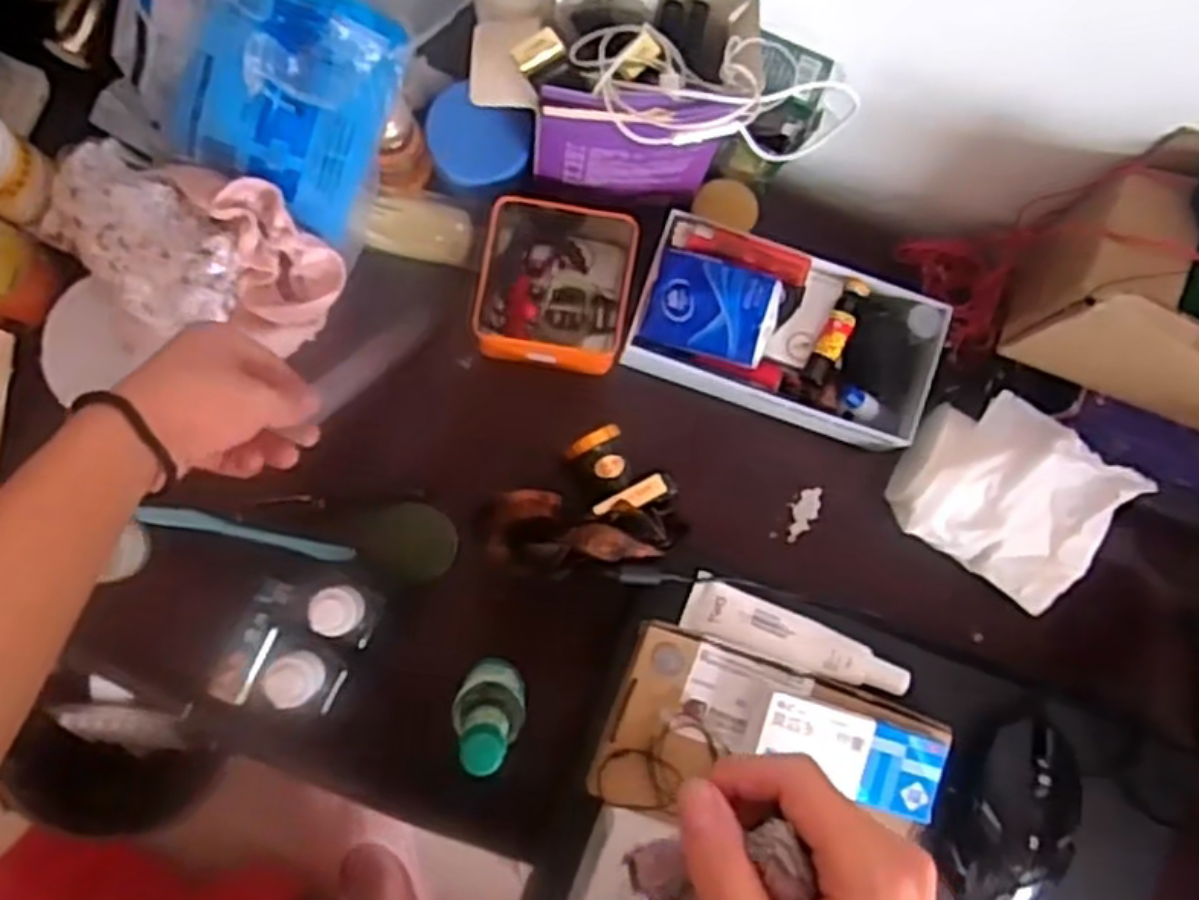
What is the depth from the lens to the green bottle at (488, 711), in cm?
55.6
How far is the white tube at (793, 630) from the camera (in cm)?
63.1
